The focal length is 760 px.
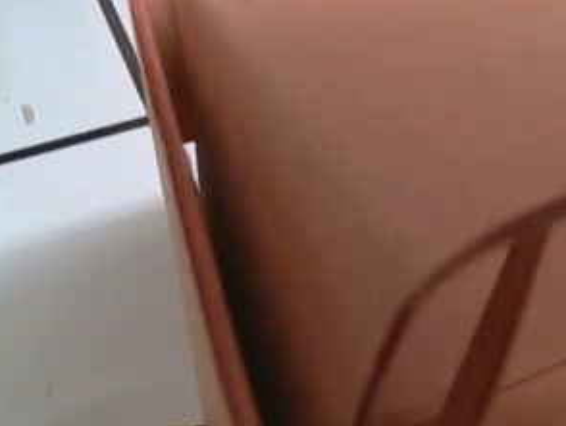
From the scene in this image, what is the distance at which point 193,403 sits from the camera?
0.483 ft

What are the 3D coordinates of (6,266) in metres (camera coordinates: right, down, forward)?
(-0.059, 0.012, 0.170)

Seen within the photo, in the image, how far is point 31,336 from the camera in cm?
15.8

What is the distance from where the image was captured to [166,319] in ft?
0.525

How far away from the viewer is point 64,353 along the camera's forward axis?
155 mm

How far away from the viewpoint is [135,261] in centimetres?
17.1

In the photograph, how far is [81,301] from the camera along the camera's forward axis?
0.536ft

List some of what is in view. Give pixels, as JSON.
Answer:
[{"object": "paper box", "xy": [543, 103]}]

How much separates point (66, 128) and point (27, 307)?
55 millimetres

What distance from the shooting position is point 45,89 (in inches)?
8.30

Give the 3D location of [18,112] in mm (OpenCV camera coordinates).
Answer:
(-69, -26, 204)

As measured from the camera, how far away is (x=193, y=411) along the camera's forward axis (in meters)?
0.146
